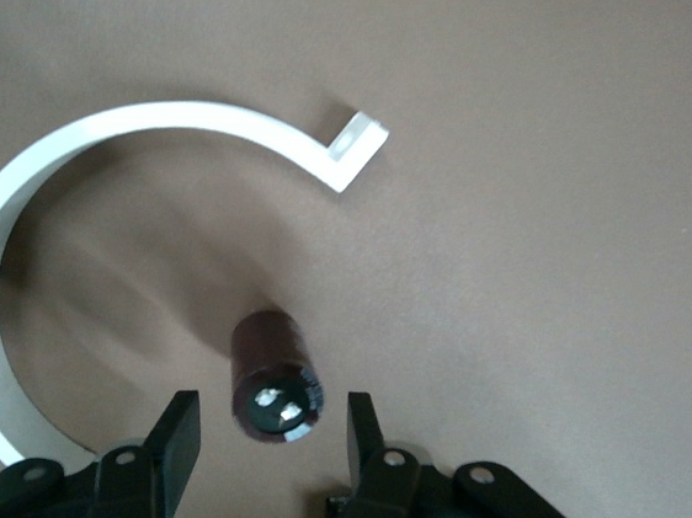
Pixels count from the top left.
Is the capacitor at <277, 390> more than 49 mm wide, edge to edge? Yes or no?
No
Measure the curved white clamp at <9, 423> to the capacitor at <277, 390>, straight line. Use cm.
Roughly 10 cm in a straight line.
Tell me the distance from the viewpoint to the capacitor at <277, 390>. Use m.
Somewhere near 0.15 m.
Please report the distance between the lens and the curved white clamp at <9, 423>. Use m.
0.17 m, roughly.
